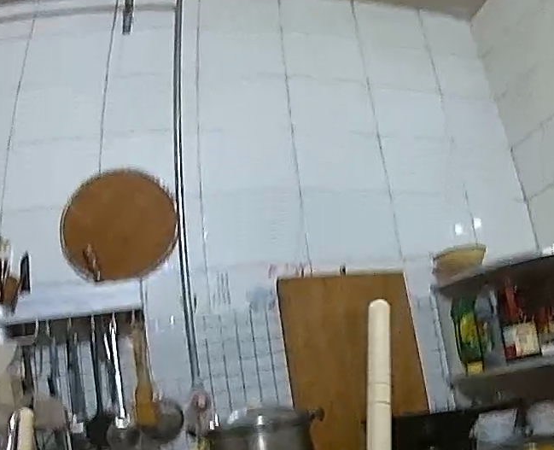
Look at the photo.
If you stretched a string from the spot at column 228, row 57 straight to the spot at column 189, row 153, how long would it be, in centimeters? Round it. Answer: about 45 centimeters
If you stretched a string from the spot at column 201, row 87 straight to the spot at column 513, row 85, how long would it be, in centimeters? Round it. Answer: about 127 centimeters
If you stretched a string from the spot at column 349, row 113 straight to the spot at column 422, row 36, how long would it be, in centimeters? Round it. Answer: about 65 centimeters
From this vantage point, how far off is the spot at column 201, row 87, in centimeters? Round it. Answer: about 183 centimeters
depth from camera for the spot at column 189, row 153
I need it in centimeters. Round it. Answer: about 171 centimeters
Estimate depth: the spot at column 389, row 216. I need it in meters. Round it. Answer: about 1.79 meters
